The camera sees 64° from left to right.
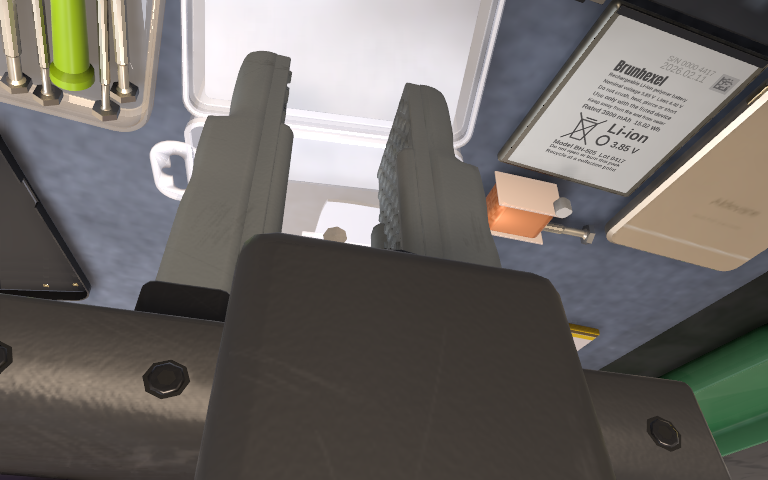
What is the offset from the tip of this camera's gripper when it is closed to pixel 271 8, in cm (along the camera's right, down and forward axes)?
(-2.2, -3.8, 2.9)

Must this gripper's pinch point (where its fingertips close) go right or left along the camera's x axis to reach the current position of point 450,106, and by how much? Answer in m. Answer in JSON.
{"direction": "right", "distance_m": 0.033}

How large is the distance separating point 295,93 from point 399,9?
42 mm

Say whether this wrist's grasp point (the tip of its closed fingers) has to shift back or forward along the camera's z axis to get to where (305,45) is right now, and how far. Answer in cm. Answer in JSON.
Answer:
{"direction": "forward", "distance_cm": 3.6}

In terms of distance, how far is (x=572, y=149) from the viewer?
0.795 ft

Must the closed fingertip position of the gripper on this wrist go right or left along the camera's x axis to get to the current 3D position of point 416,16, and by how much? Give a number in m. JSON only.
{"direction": "right", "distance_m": 0.021}

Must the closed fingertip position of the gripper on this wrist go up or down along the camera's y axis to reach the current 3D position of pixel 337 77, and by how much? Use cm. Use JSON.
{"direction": "up", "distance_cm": 2.1}

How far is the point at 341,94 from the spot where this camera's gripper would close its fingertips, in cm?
4.8

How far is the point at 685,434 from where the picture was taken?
7.9cm

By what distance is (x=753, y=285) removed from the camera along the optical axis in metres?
0.335

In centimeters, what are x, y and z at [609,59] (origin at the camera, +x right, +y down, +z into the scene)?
(7.6, -6.1, 20.8)

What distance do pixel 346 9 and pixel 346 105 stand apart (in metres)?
0.030

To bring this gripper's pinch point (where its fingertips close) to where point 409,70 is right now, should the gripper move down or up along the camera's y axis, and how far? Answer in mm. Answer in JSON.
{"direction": "up", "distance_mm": 23}

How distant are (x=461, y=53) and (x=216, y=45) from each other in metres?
0.076

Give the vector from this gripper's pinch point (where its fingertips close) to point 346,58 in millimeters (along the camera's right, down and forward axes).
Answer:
(0, -26, 39)

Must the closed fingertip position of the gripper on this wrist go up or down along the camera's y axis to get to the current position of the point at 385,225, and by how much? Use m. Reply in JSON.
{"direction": "down", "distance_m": 0.027}

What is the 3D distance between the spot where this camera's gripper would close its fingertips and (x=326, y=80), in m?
0.047

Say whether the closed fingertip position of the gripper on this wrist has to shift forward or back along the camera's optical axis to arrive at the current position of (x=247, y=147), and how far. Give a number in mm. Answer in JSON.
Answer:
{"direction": "back", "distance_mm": 42}

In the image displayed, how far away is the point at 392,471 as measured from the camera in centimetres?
4.2

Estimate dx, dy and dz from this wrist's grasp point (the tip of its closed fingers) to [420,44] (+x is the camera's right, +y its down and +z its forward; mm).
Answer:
(23, -30, 37)
